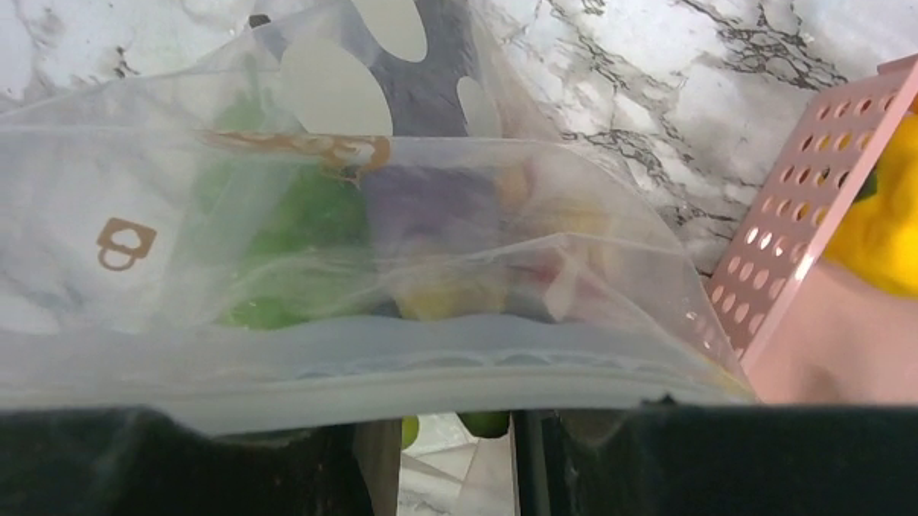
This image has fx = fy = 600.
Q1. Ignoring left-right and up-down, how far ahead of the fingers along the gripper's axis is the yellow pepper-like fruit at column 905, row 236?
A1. 5.2 cm

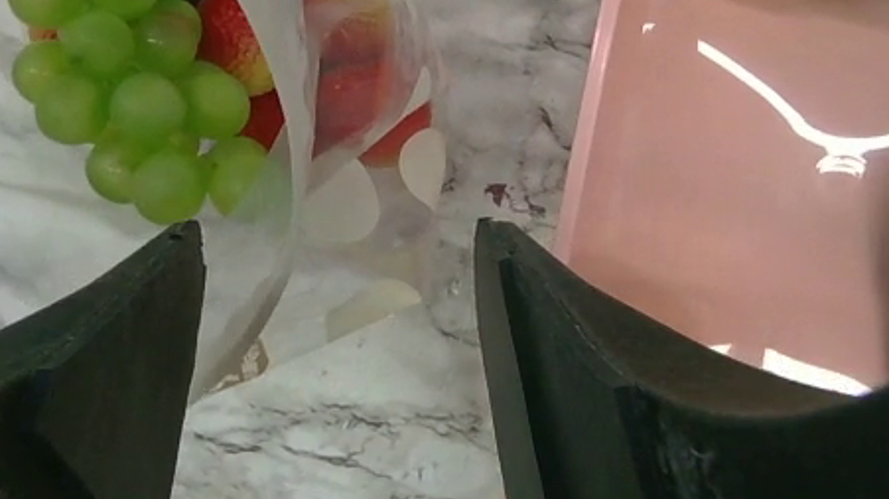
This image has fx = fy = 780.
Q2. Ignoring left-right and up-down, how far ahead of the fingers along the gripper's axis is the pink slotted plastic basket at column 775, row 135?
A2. 10.6 cm

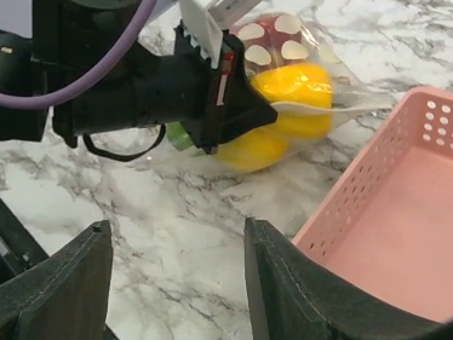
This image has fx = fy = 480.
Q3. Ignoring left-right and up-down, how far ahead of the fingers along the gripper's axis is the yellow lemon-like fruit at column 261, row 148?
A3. 25.6 cm

